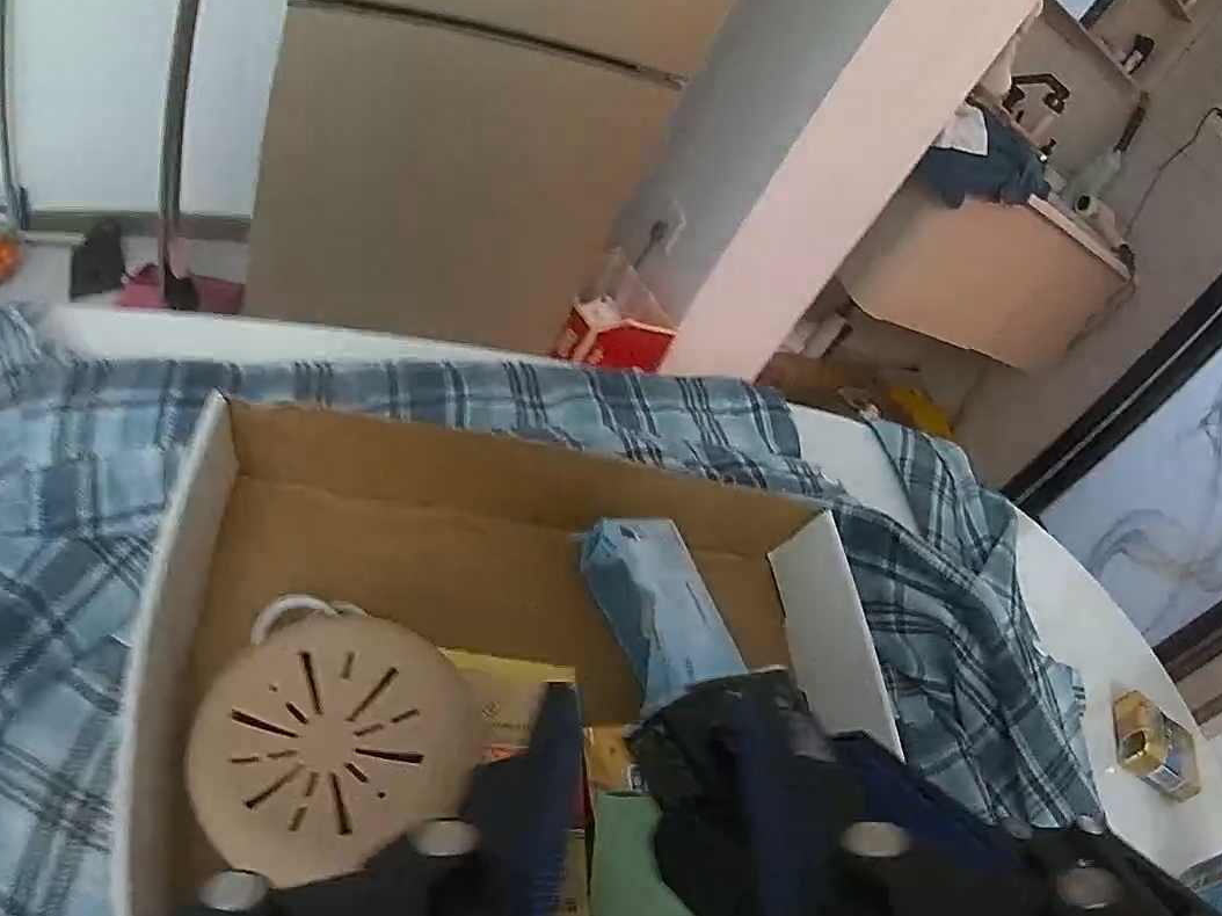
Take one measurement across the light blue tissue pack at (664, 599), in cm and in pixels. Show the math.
Actual size ≈ 3.6 cm
Endpoints: (608, 625), (703, 582)
Size in the image = sqrt((703 - 608)^2 + (625 - 582)^2) = 104 px
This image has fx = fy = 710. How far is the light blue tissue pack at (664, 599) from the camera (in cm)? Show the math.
Distance from the camera = focal length * actual size / size in the image = 710 * 3.6 / 104 = 24.6 cm
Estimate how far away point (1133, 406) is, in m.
1.628
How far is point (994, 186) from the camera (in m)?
1.077
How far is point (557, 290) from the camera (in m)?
1.064
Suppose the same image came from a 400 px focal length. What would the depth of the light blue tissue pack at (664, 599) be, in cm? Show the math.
Distance from the camera = focal length * actual size / size in the image = 400 * 3.6 / 104 = 13.8 cm
